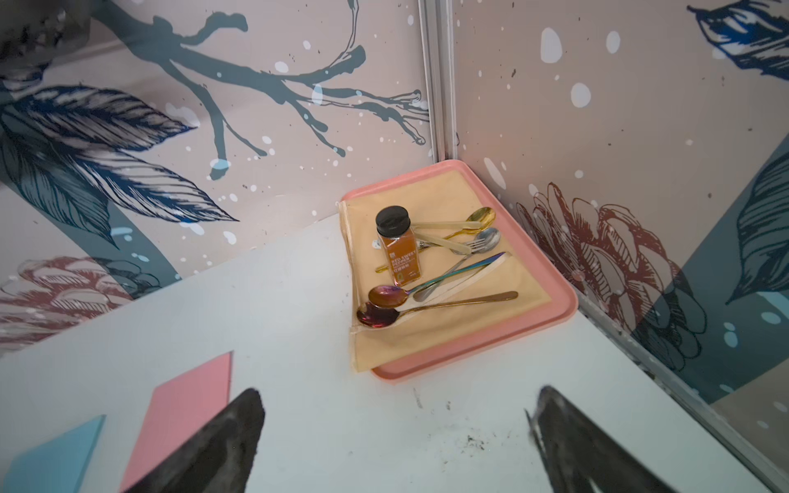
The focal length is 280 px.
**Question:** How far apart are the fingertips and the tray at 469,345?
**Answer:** 25.8cm.

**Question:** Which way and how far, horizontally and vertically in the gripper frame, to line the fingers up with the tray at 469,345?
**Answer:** 8.1cm right and 16.1cm down.

